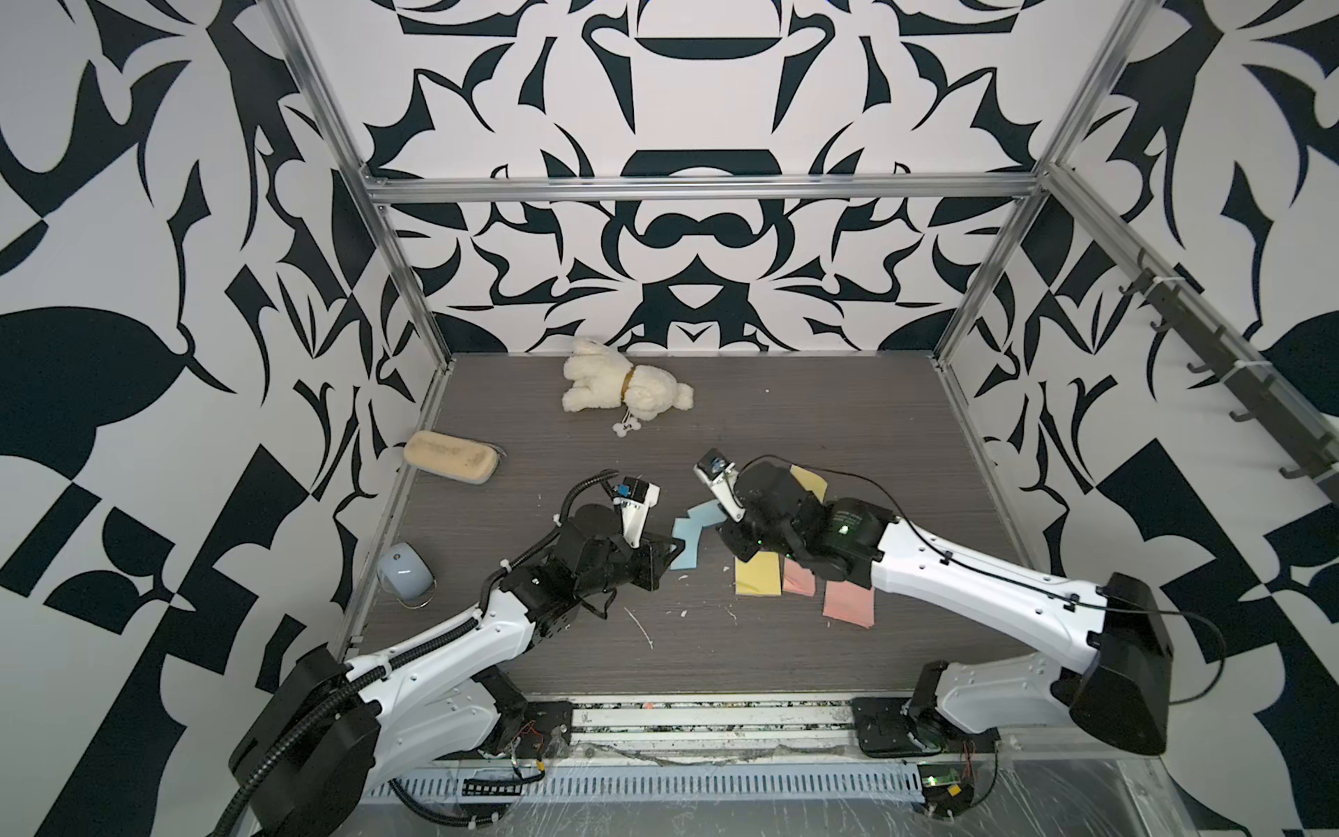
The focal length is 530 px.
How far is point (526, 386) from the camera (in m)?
1.242
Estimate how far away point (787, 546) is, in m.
0.568
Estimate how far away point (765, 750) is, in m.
0.739
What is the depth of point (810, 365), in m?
1.230
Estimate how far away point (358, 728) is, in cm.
40.8
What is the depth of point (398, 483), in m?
1.070
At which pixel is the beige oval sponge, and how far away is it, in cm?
(441, 454), 99.7 cm
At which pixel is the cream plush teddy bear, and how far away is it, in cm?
(595, 372), 105.4 cm
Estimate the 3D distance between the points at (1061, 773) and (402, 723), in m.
0.841
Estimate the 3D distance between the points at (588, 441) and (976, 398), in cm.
84.5
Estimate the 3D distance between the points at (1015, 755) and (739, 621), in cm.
40.9
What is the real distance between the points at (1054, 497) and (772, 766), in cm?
66.1
